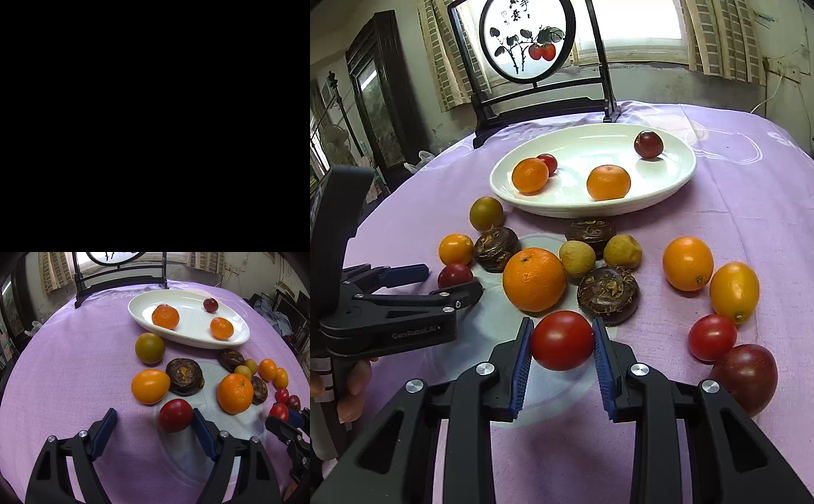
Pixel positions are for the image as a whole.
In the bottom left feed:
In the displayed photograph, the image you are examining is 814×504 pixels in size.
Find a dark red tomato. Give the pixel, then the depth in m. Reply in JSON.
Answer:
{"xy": [176, 415], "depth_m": 0.094}

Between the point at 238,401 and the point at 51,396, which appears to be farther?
the point at 51,396

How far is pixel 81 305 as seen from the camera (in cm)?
32.8

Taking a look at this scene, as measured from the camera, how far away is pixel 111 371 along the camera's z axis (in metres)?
0.151

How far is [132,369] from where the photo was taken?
0.500ft

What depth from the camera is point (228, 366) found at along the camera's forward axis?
0.142 metres

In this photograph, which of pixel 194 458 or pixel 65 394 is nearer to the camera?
pixel 194 458

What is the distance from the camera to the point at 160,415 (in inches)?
3.95

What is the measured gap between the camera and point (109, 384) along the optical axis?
0.140m

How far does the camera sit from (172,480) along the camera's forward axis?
0.081 meters

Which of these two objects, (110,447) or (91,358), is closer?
(110,447)

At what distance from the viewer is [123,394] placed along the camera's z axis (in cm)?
13.3

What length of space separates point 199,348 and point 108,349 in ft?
0.464

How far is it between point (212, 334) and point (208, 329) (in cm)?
2.0

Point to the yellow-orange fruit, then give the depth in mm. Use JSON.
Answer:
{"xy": [150, 386], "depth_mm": 106}

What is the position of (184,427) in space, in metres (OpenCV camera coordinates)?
(0.028, 0.042, 0.097)

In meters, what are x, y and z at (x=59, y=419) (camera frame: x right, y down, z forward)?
(-0.121, 0.051, 0.111)

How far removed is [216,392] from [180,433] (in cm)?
6.7

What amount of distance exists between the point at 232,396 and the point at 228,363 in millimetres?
61
